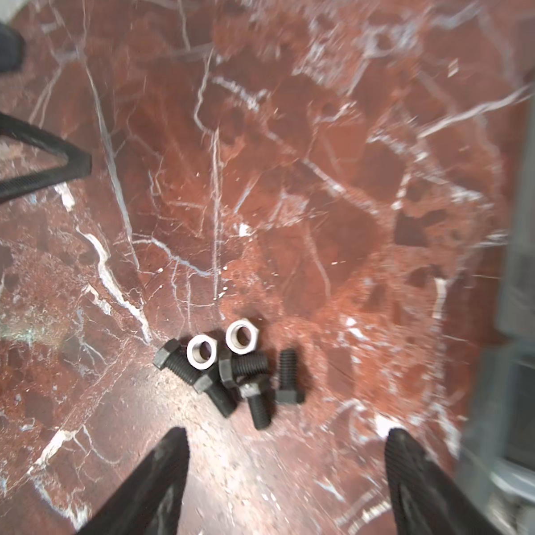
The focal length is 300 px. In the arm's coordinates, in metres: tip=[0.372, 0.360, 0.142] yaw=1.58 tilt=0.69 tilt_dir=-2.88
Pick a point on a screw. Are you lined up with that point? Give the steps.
Screw: at (290, 394)
Going straight down, the gripper lands at: (315, 379)
Gap right in the image ≈ -0.015 m
Gap up in the image ≈ -0.007 m
Image right, in the arm's axes = (cos(yaw), sin(yaw)) = (cos(1.58), sin(1.58)) = (-0.009, 1.000)
Image up, in the arm's axes = (-sin(yaw), cos(yaw)) = (-1.000, -0.009)
Move = gap right * image right + gap up * image up = -0.015 * (-0.009, 1.000) + (-0.007) * (-1.000, -0.009) = (0.007, -0.015) m
New position = tip + move = (0.372, 0.360) + (0.007, -0.015) = (0.379, 0.345) m
Distance to move = sqrt(0.007^2 + (-0.015)^2) = 0.017 m
Lined up (within 0.02 m)? 0.017 < 0.02, so yes
